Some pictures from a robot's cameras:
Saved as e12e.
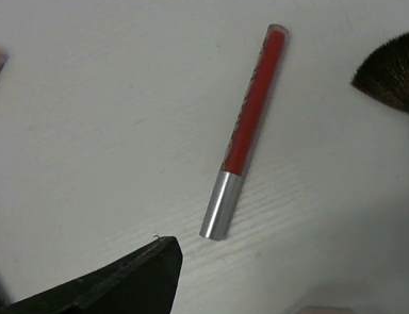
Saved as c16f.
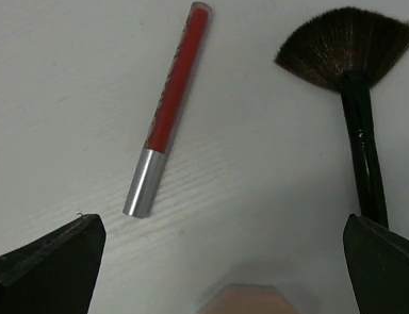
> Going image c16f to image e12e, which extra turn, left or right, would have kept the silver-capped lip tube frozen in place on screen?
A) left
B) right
B)
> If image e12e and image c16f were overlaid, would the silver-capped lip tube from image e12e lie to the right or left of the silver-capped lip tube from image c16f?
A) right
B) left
A)
